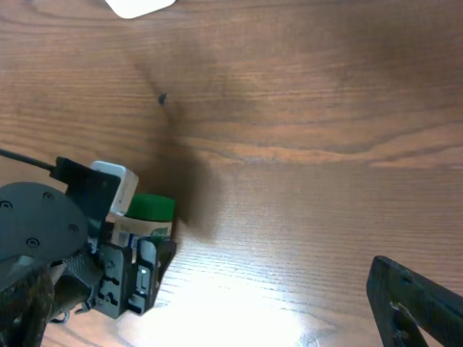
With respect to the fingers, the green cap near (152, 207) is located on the left.
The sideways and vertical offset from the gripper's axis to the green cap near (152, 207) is 0.059 m to the left and 0.110 m down.
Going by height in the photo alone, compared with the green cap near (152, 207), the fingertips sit lower.
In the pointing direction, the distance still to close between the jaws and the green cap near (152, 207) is 0.230 m.
